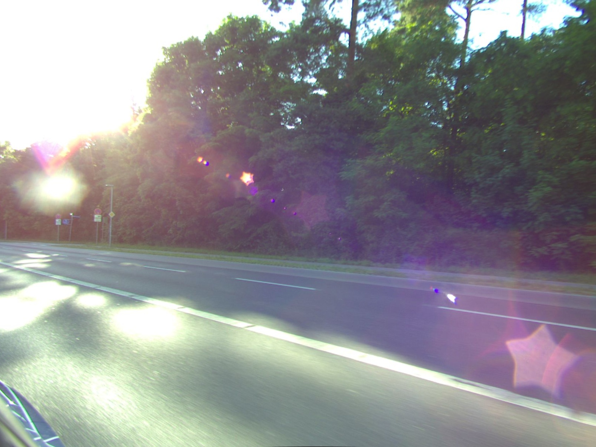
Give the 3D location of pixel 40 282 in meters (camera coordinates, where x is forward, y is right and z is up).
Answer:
(11.06, -7.39, -1.65)

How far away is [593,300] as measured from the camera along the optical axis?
7086 millimetres

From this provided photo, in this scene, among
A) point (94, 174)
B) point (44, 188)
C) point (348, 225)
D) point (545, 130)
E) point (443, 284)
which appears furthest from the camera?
point (44, 188)

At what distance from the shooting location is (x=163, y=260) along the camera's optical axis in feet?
58.0

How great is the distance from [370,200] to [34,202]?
186ft

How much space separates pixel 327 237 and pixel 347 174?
4277mm

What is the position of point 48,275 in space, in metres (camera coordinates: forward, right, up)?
(12.80, -8.30, -1.68)

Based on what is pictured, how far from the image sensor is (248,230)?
25.2 meters

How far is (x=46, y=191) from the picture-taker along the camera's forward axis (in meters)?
52.1

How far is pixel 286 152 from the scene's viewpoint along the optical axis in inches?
758

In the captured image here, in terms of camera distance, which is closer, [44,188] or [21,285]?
[21,285]

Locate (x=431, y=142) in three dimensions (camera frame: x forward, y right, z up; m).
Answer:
(15.86, 5.82, 3.40)

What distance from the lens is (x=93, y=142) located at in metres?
47.0

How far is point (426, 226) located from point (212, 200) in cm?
1523

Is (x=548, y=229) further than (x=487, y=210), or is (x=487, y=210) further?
(x=487, y=210)

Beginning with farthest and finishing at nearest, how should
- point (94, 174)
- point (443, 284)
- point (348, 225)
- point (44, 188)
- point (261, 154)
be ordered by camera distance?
point (44, 188), point (94, 174), point (261, 154), point (348, 225), point (443, 284)

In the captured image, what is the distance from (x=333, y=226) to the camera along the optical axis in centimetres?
2003

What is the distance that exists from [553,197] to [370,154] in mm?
9463

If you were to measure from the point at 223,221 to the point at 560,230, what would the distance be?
61.5 feet

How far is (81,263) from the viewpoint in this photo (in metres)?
17.2

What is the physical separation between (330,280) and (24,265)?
47.1 ft

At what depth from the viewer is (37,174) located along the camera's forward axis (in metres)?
56.5

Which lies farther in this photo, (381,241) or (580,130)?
(381,241)
